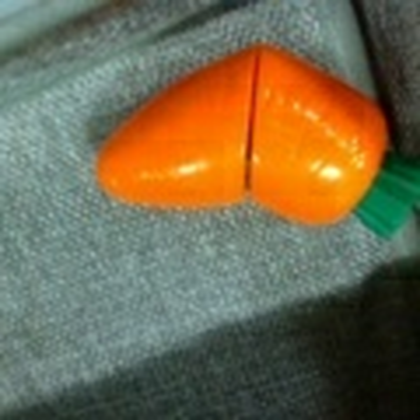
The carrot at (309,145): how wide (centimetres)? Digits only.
3.2
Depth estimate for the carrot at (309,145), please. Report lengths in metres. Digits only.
0.113
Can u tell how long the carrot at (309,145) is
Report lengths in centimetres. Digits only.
5.8
